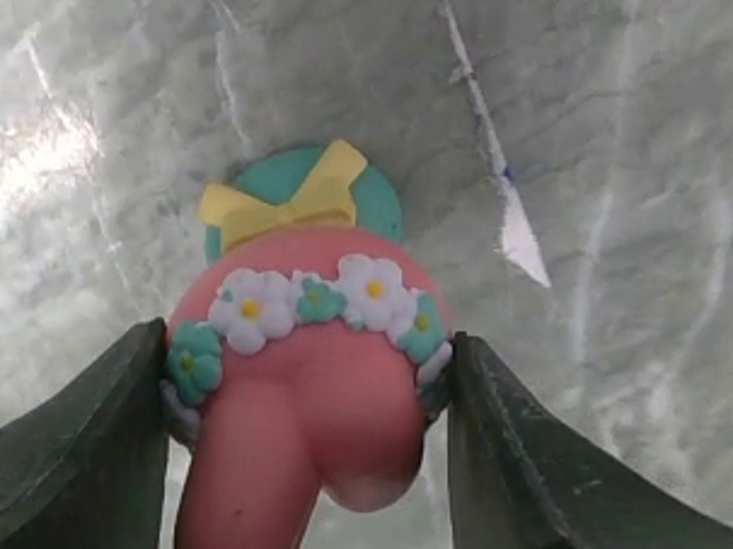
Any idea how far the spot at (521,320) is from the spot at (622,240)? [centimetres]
Approx. 2.6cm.
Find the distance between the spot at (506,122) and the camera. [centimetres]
Approx. 17.3cm.
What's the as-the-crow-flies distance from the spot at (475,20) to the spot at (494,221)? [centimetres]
Approx. 4.0cm.
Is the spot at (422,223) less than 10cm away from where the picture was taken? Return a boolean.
False
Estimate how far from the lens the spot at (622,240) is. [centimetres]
Approx. 18.9cm.
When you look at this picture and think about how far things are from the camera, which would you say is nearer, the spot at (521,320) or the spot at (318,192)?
The spot at (318,192).
